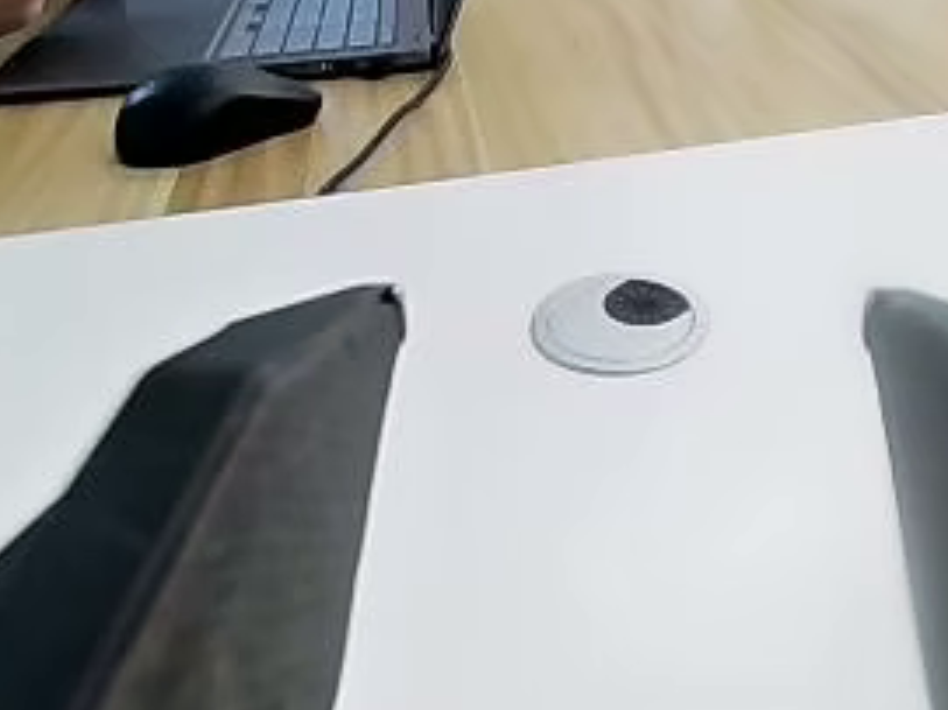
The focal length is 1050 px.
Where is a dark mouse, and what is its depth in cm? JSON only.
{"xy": [190, 117], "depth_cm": 46.0}
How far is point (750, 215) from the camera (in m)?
0.390
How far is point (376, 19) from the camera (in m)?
0.590
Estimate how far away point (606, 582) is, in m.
0.245
